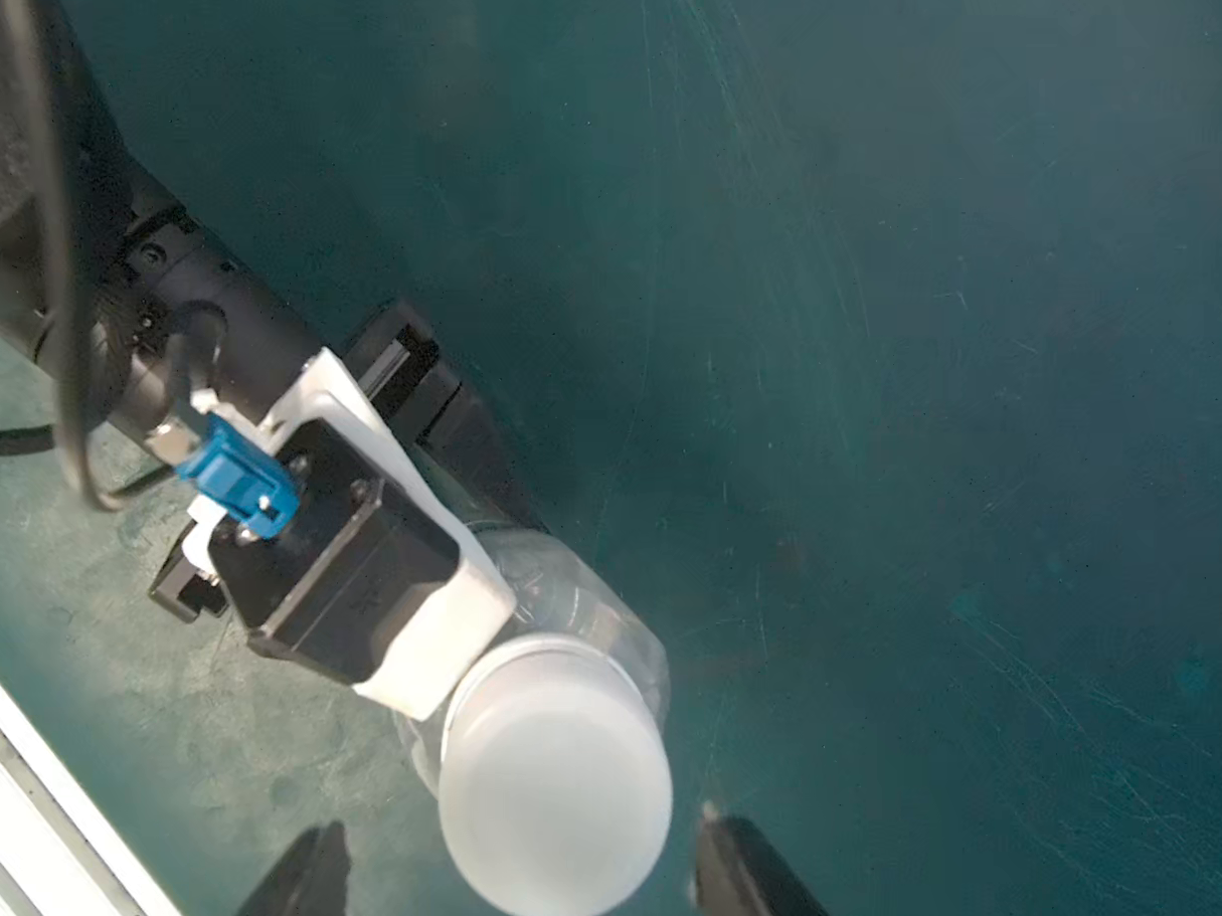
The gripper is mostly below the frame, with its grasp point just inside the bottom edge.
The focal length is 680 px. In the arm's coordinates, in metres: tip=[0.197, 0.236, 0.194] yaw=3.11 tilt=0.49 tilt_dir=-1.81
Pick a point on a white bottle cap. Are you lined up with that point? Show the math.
White bottle cap: pixel (553, 785)
Spot straight below the gripper: (501, 803)
Gap right in the picture ≈ 0.009 m
Gap up in the picture ≈ 0.003 m
Picture right, in the arm's axes = (cos(yaw), sin(yaw)) = (cos(3.11), sin(3.11)) = (-1.000, 0.032)
Picture up, in the arm's axes = (-sin(yaw), cos(yaw)) = (-0.032, -1.000)
Move = gap right × picture right + gap up × picture up = 0.009 × (-1.000, 0.032) + 0.003 × (-0.032, -1.000) = (-0.009, -0.003) m
New position = tip + move = (0.197, 0.236) + (-0.009, -0.003) = (0.188, 0.233) m
Length of the move = √((-0.009)² + (-0.003)²) = 0.009 m
Lined up (within 0.02 m)? 0.009 < 0.02, so yes
